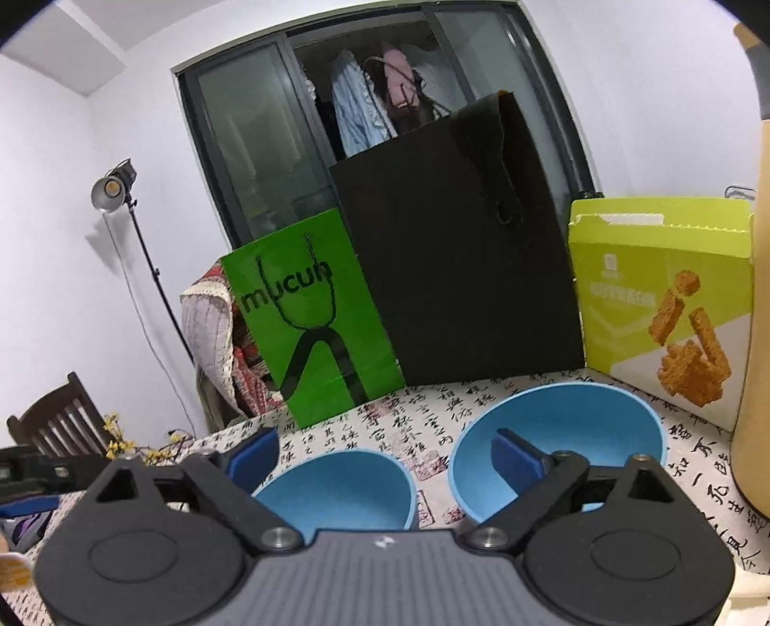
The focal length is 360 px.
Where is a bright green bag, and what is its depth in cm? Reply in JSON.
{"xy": [313, 318], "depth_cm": 48.4}
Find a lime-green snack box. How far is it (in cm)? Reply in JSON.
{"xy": [659, 298], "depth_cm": 25.4}
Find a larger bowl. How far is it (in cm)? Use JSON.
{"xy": [577, 419], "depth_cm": 26.9}
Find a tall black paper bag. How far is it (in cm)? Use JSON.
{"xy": [461, 270], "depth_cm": 42.0}
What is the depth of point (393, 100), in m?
2.151
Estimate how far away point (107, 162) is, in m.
1.348
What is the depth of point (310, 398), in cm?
51.8
